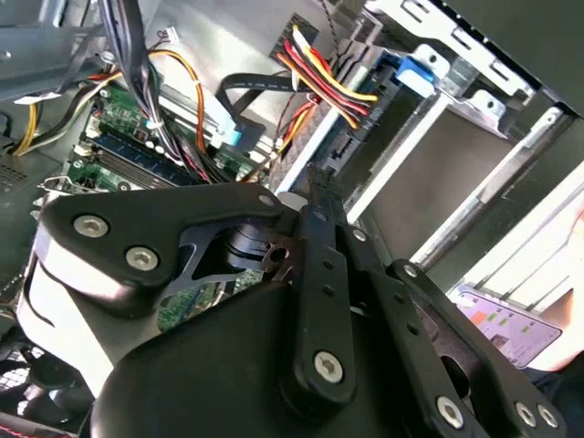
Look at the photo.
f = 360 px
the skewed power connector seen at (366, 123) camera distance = 16.4 centimeters
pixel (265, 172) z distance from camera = 27.5 centimeters
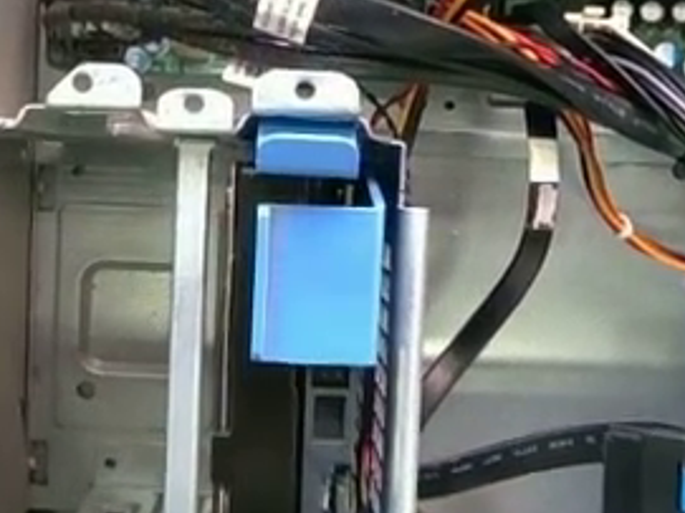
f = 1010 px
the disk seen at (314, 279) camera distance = 16.5 centimeters
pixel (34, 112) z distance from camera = 16.3 centimeters
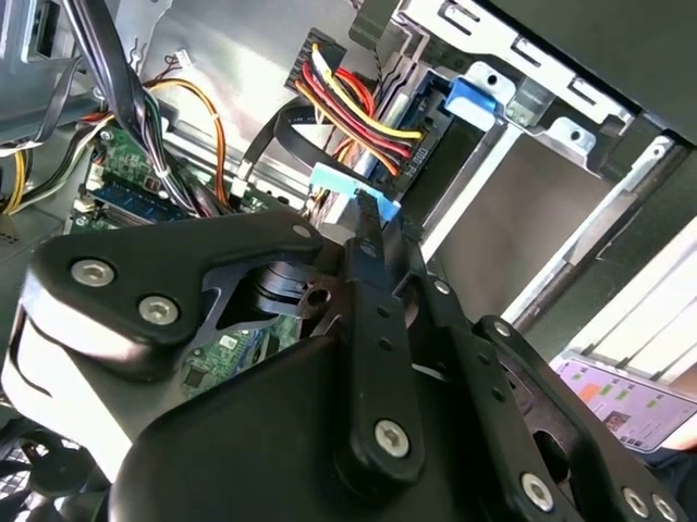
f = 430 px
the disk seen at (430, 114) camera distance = 14.9 centimeters
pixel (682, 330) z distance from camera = 37.8 centimeters
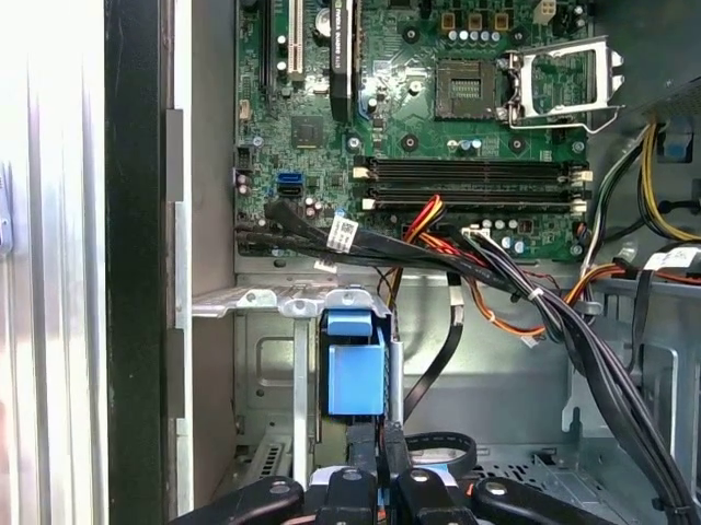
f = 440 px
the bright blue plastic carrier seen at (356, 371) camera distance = 16.3 centimeters
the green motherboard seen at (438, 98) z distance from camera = 29.8 centimeters
